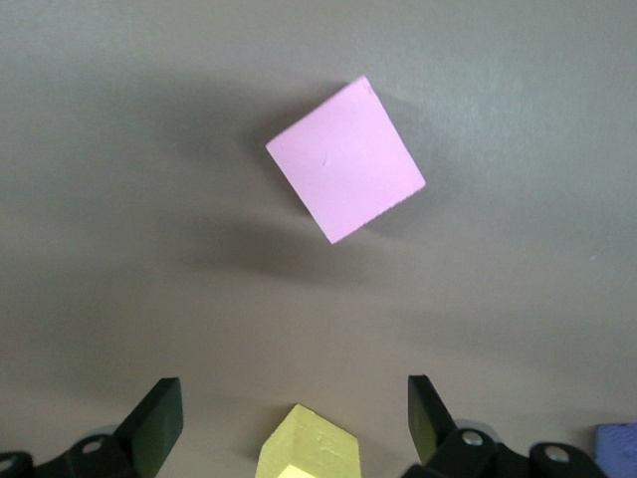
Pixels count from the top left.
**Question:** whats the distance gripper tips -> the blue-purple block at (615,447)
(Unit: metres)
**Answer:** 0.283

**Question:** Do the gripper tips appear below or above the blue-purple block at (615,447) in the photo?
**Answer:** Above

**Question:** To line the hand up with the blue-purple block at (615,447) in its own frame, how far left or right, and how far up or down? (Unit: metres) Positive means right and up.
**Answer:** [+0.235, -0.111]

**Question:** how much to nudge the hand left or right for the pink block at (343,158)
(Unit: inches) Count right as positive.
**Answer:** +0.9

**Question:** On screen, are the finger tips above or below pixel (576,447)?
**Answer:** Above

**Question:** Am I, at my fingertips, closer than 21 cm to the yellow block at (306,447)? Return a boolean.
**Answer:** True

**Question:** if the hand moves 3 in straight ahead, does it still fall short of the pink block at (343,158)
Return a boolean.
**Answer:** False

